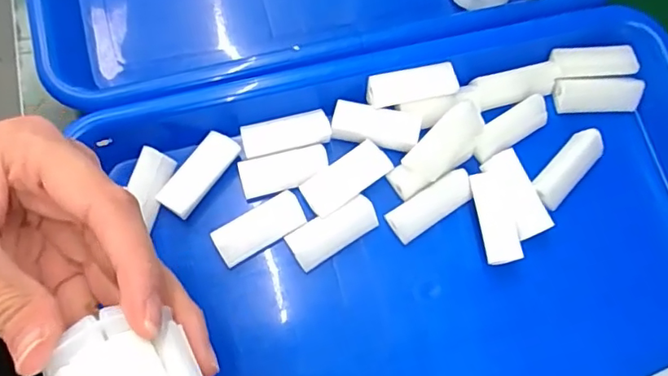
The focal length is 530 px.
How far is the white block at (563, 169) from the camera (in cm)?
28.3
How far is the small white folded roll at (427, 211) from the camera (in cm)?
27.3
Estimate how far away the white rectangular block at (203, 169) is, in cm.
27.2
